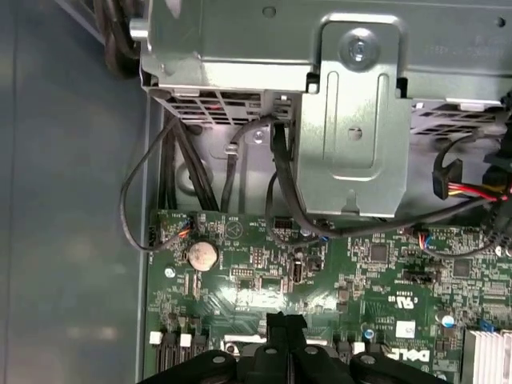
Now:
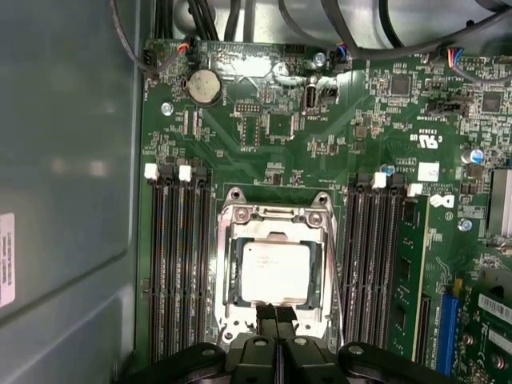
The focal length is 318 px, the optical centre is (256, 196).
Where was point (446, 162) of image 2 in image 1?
[421, 320]
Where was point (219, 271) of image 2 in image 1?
out of view
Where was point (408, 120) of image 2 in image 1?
[386, 283]
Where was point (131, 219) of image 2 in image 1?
[137, 372]
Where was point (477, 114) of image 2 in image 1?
[449, 278]
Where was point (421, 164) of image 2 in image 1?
[398, 322]
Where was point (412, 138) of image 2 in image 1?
[390, 299]
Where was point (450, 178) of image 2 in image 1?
[425, 335]
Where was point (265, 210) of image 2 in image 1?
hidden
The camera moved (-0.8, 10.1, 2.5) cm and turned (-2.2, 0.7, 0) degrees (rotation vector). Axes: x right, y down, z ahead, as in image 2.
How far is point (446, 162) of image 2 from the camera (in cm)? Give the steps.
In image 1: (421, 320)
Lens distortion: small
Corrected for the turn = (421, 320) rotated by (2.2, -0.7, 0) degrees = (414, 305)
Disparity in y = 305 − 162 = 143 px
Pixels from centre = 305 − 196 = 109 px
Depth = (focal length × move down − pixels from centre × move ahead) / disparity = (318 × 10.1 − 109 × 2.5) / 143 = (3211.8 − 272.5) / 143 = 2939.3 / 143 = 20.6 cm
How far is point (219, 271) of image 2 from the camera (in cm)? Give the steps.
In image 1: out of view, so can't triangulate
Depth by eye ≈ 20.6 cm
